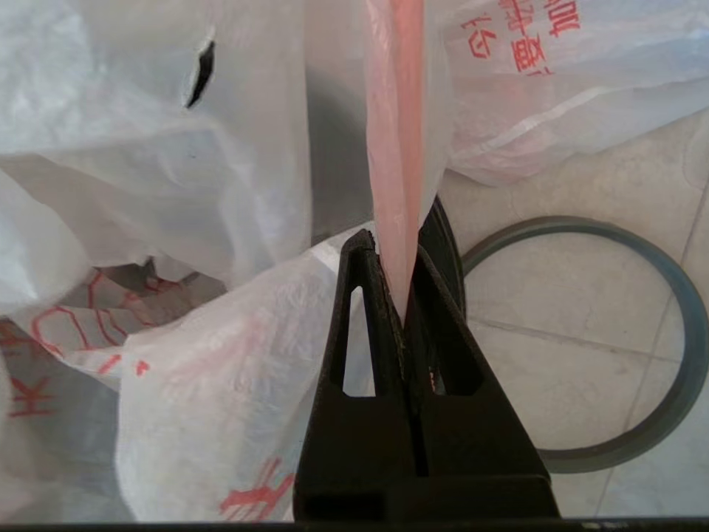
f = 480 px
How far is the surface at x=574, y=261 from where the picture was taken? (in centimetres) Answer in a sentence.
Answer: From the lens, the surface at x=574, y=261 is about 44.3 cm away.
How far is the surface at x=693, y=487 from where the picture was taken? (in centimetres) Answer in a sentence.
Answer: From the lens, the surface at x=693, y=487 is about 46.5 cm away.
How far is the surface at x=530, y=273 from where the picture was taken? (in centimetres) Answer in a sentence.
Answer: From the lens, the surface at x=530, y=273 is about 45.2 cm away.
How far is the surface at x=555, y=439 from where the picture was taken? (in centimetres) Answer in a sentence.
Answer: From the lens, the surface at x=555, y=439 is about 48.5 cm away.
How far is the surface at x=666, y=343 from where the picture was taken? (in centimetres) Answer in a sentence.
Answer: From the lens, the surface at x=666, y=343 is about 44.3 cm away.
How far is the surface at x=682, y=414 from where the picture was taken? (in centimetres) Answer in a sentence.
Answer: From the lens, the surface at x=682, y=414 is about 44.6 cm away.
